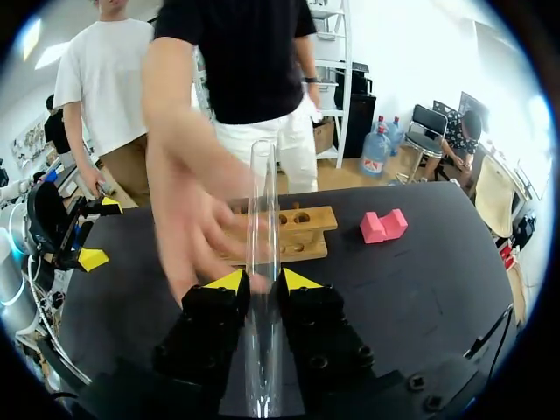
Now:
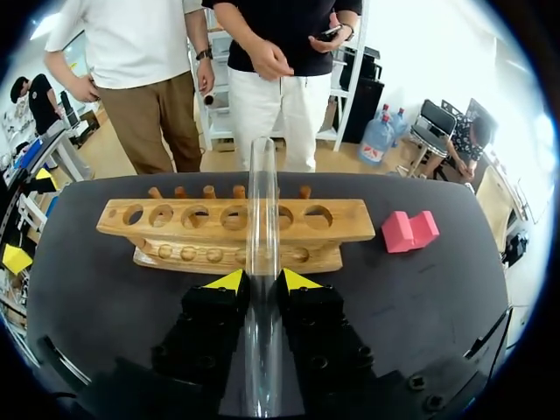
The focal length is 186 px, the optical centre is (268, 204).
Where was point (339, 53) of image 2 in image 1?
[331, 74]
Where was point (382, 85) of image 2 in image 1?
[374, 98]
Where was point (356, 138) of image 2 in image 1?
[356, 153]
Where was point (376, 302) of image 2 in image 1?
[357, 278]
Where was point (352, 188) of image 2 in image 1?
[336, 200]
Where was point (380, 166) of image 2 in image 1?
[381, 177]
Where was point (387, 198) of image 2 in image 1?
[366, 204]
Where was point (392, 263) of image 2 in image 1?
[369, 251]
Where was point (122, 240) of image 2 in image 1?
hidden
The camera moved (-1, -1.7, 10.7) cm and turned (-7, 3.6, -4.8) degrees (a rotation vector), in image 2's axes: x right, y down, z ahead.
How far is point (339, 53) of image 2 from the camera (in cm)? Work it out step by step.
Same point in image 1: (331, 74)
Lens distortion: too large to triangulate
Estimated depth ≈ 116.5 cm
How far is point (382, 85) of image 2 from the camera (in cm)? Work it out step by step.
Same point in image 1: (374, 98)
Lens distortion: too large to triangulate
Estimated depth ≈ 113.8 cm
